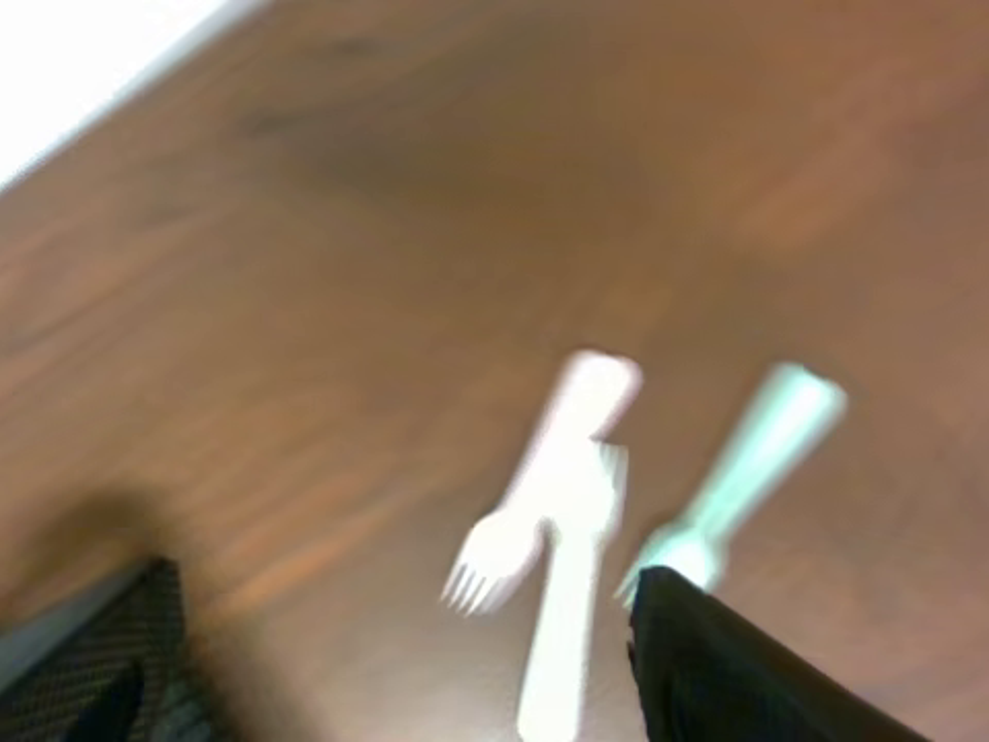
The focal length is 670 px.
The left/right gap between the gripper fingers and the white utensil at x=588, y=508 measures ten centimetres right.
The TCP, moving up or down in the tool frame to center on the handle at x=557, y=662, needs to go twenty-two centimetres down.
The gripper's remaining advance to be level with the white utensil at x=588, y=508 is twenty-three centimetres.
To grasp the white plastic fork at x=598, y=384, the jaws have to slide right.
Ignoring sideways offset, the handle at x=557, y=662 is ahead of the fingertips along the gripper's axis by nineteen centimetres.
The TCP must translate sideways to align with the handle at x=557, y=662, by eight centimetres right.
